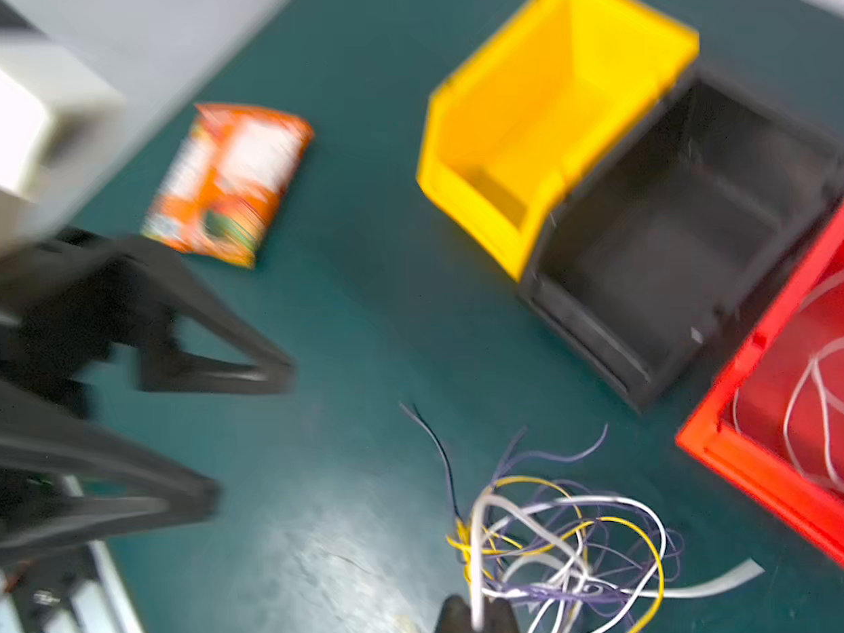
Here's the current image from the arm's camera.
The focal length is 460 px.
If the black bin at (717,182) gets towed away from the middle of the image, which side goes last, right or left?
left
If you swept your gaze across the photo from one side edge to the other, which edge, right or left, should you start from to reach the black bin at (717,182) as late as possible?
left
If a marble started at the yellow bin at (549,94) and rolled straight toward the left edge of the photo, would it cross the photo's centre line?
yes
